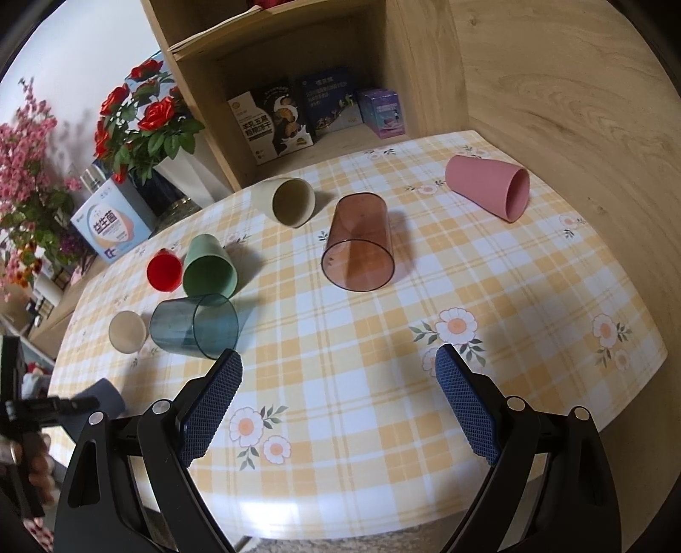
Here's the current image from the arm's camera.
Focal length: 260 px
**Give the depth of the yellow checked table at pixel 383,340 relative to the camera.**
I'd say 9.0 inches.

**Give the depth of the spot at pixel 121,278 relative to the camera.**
I'd say 19.3 inches.

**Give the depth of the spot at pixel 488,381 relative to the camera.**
I'd say 3.1 inches.

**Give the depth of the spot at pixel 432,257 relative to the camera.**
I'd say 10.8 inches.

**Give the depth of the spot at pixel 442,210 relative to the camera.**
I'd say 12.6 inches.

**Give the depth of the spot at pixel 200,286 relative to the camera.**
I'd say 12.4 inches.

